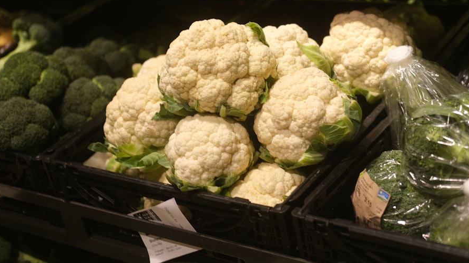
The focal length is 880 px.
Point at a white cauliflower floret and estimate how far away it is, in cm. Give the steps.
Pixel: (217, 67)
Opposite edges: (161, 70), (275, 64)
Apparent span = sqrt((275 - 161)^2 + (70 - 64)^2) = 114 px
Actual span: about 16.2 cm
Depth = focal length * actual span / apparent span = 880 * 16.2 / 114 = 125.1 cm
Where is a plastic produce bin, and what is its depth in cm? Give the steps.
Pixel: (196, 204)
Opposite edges: (52, 183), (302, 201)
Apparent span = sqrt((302 - 52)^2 + (201 - 183)^2) = 251 px
Actual span: about 36.0 cm
Depth = focal length * actual span / apparent span = 880 * 36.0 / 251 = 126.2 cm
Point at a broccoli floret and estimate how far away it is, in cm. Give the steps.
Pixel: (402, 196)
Opposite edges: (381, 154), (420, 235)
Apparent span = sqrt((420 - 381)^2 + (235 - 154)^2) = 90 px
Actual span: about 11.8 cm
Depth = focal length * actual span / apparent span = 880 * 11.8 / 90 = 115.4 cm
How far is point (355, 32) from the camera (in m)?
1.353
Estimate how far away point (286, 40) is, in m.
1.352
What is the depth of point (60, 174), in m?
1.389
